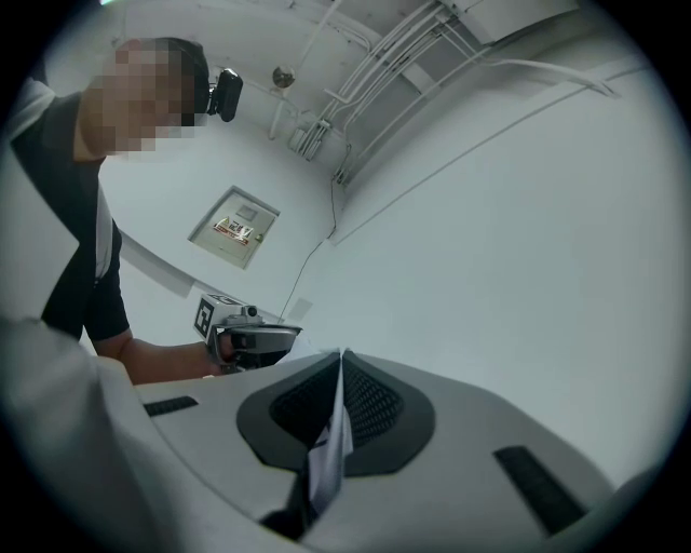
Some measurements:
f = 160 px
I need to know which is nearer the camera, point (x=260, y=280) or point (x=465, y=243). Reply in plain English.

Measured from the camera, the closer of point (x=260, y=280) and point (x=465, y=243) is point (x=465, y=243).

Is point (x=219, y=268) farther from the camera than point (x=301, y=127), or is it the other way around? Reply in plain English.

Of the two, point (x=219, y=268) and point (x=301, y=127), the farther is point (x=301, y=127).

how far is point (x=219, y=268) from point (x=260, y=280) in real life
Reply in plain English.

Measured point to point, point (x=260, y=280) and point (x=219, y=268) are 289 mm apart.

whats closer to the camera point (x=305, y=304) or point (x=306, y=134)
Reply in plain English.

In the depth comparison of point (x=305, y=304) and point (x=306, y=134), the closer one is point (x=305, y=304).

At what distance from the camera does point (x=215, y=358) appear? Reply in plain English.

Point (x=215, y=358) has a depth from the camera of 185 mm.

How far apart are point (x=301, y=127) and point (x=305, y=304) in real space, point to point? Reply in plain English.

Straight-line distance, point (x=301, y=127) to point (x=305, y=304): 1680 mm.

